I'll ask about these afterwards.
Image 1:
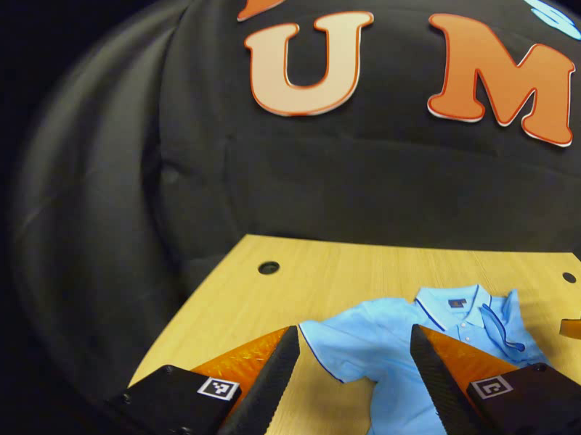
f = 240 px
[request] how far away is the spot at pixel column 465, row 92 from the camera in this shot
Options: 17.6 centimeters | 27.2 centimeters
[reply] 27.2 centimeters
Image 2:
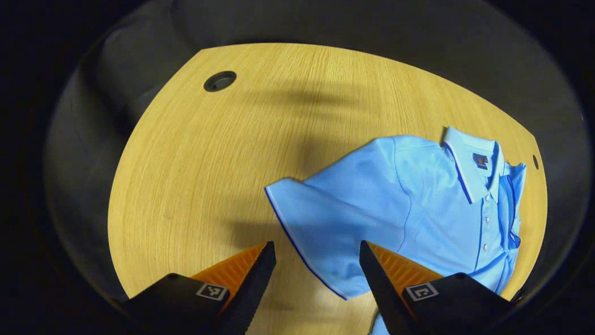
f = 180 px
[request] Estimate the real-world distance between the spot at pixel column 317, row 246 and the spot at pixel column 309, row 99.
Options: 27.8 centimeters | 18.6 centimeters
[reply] 18.6 centimeters
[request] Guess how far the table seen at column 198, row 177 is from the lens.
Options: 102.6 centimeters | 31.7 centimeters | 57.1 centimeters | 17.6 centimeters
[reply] 17.6 centimeters
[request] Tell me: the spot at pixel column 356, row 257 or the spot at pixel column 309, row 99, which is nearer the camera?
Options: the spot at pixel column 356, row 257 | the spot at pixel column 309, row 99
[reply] the spot at pixel column 356, row 257
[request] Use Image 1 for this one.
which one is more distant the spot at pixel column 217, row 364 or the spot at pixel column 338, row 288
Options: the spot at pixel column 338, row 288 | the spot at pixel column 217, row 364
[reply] the spot at pixel column 338, row 288
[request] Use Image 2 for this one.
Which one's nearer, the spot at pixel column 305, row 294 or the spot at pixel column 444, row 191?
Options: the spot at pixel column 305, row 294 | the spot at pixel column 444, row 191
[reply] the spot at pixel column 305, row 294
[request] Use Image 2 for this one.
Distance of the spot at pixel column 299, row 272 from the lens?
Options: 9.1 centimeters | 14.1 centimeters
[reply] 14.1 centimeters
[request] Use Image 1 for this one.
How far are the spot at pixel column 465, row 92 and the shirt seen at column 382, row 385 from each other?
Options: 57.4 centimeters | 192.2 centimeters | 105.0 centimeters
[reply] 57.4 centimeters
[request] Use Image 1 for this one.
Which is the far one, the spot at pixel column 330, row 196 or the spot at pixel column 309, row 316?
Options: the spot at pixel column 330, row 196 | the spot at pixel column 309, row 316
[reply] the spot at pixel column 330, row 196
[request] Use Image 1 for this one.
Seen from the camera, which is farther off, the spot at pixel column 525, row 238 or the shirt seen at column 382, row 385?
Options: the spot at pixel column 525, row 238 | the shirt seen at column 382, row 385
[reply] the spot at pixel column 525, row 238
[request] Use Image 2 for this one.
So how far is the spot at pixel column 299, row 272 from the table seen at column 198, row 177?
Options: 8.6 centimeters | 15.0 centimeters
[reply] 15.0 centimeters
